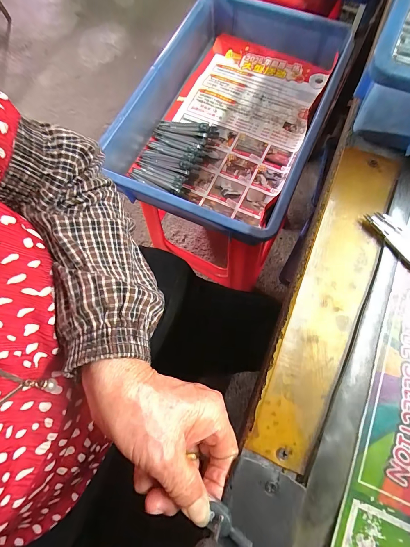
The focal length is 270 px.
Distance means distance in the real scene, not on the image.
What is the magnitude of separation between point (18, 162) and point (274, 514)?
313 millimetres

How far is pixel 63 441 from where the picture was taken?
23.9 centimetres

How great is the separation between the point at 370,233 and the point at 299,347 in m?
0.12

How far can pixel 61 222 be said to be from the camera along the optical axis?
0.22 metres

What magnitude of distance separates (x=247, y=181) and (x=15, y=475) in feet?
1.45

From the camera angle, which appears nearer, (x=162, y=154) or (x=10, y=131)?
(x=10, y=131)

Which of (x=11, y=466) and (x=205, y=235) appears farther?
(x=205, y=235)

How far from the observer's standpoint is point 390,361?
0.21 m

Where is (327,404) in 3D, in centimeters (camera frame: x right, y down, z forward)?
(9.3, 9.9, 20.6)

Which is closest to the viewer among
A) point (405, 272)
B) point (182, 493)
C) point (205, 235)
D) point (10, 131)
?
point (182, 493)

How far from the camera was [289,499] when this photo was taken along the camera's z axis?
18.5cm

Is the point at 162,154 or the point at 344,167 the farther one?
the point at 162,154

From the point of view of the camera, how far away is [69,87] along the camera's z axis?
1199mm

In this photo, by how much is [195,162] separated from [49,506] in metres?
0.48

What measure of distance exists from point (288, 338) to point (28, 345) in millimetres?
196

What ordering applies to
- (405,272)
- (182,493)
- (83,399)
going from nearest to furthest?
(182,493)
(405,272)
(83,399)

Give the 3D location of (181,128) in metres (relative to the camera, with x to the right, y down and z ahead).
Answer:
(-0.042, -0.259, 0.463)

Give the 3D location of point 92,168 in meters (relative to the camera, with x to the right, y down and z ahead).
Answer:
(-0.106, -0.099, 0.247)

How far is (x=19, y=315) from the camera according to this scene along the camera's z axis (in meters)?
0.19

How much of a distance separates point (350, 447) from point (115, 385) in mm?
172

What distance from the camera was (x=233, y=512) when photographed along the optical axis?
7.28 inches

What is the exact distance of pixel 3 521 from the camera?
0.20 m

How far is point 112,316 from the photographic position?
0.629 ft
